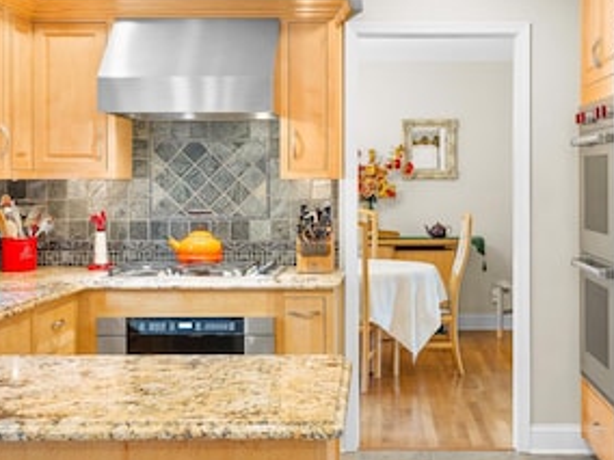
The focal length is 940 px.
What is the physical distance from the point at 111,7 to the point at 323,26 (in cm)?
97

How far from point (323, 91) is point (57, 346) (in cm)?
162

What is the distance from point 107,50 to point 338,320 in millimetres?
1628

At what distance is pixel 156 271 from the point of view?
176 inches

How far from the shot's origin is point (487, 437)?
4.79 meters

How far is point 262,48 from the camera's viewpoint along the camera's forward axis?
13.9 ft

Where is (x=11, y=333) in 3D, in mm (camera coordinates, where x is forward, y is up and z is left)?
(3402, -364, 1039)

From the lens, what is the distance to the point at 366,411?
538 cm

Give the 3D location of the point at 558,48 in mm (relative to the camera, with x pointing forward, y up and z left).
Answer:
(4427, 876, -1214)

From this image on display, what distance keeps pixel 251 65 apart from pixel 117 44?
2.13 ft

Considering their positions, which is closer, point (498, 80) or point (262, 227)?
point (262, 227)

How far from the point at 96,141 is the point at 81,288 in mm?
786

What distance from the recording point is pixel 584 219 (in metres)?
4.26

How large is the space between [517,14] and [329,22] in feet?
3.04

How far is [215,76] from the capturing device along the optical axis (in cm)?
416

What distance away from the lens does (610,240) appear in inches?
147

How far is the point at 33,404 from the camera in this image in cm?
182

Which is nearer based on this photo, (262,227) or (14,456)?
(14,456)

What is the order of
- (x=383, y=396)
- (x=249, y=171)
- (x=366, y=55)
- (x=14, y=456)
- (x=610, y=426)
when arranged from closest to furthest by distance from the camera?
(x=14, y=456) → (x=610, y=426) → (x=249, y=171) → (x=383, y=396) → (x=366, y=55)

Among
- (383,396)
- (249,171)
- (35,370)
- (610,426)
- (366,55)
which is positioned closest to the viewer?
(35,370)

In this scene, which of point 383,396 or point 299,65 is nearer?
point 299,65

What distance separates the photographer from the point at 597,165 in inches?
154

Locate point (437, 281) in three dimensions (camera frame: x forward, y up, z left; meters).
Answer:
(6.01, -0.33, -0.84)
